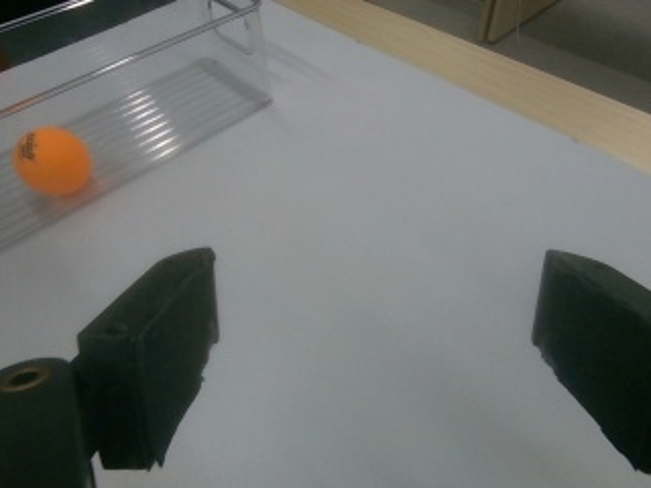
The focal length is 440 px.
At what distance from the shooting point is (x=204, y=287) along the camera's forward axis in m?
0.086

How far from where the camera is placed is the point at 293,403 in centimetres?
19.6

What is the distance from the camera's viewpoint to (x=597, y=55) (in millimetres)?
1549

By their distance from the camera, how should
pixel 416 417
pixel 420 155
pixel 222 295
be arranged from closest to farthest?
pixel 416 417 → pixel 222 295 → pixel 420 155

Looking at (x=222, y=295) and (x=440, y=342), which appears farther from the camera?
(x=222, y=295)

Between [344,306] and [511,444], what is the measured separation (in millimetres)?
96

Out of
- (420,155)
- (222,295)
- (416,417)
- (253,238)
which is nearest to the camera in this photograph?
(416,417)

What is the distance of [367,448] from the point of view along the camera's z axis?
0.602ft

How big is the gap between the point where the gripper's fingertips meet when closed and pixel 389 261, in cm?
13.1

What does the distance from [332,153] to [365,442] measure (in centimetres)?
18.4

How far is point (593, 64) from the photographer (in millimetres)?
1518

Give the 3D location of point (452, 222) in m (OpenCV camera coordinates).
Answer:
(0.074, -0.012, 0.256)

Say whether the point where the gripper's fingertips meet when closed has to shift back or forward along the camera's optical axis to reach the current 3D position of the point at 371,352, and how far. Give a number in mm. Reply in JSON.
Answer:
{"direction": "forward", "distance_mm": 97}

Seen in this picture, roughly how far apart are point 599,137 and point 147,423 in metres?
0.356

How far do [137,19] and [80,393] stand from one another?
335 mm

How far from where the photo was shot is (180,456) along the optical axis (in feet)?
0.609

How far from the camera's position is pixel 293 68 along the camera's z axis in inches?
14.34

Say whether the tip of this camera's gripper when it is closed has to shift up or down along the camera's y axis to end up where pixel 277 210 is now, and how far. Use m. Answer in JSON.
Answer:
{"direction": "up", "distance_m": 0.029}

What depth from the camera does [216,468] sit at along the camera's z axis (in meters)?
0.182

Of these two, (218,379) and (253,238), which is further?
(253,238)

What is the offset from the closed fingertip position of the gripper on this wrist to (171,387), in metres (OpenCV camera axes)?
(-0.037, 0.015, -0.039)

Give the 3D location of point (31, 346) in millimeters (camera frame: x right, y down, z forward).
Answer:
(-146, 51, 220)

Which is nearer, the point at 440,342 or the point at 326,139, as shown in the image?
the point at 440,342

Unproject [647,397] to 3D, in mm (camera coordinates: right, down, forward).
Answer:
(50, 24, 67)

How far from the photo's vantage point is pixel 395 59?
1.199ft

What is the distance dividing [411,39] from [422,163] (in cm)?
19.8

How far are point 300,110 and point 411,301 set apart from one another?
0.176 m
